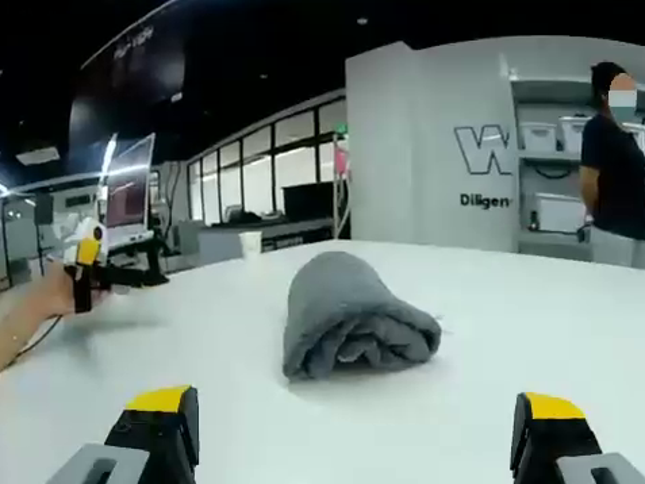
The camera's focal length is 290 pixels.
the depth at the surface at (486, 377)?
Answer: That's 21 cm.
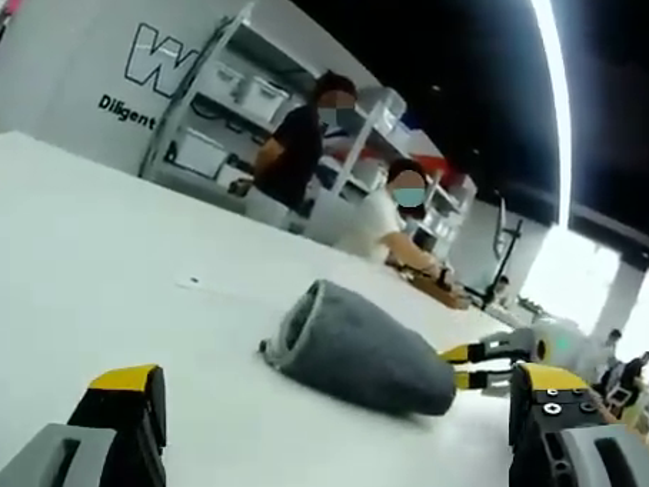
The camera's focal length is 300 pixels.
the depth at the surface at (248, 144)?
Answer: That's 266 cm.
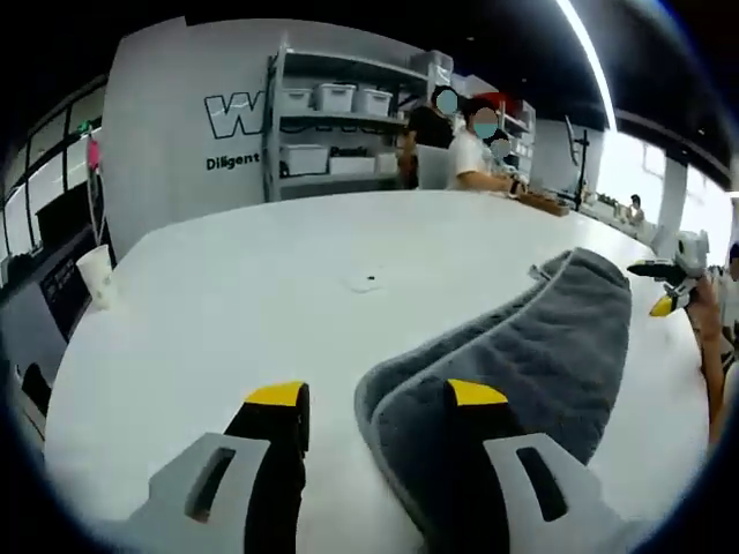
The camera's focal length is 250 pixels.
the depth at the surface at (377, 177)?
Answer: That's 228 cm.
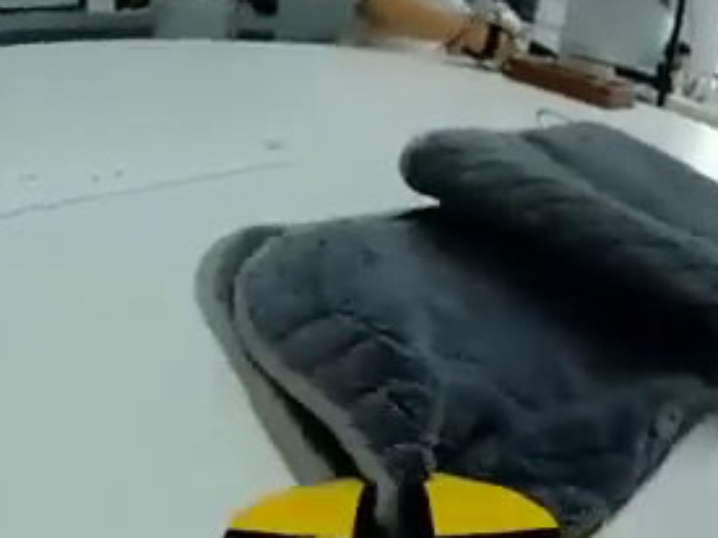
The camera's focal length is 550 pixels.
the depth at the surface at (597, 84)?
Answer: That's 110 cm.
